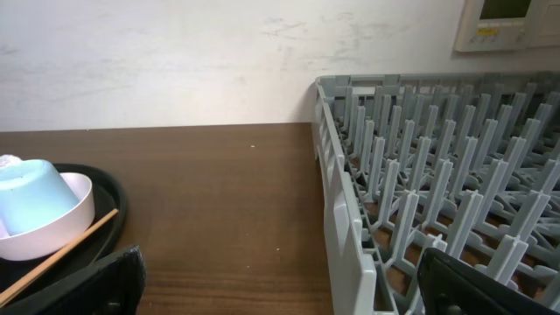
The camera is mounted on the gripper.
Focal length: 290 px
The cup at pixel x=31, y=194 lies roughly 334 mm from the fingertips.
Centering the tool tip on the chopstick at pixel x=73, y=244 calls for a sideways translation of 231 mm left.
Measured from the camera, the chopstick at pixel x=73, y=244 is 317 mm away.
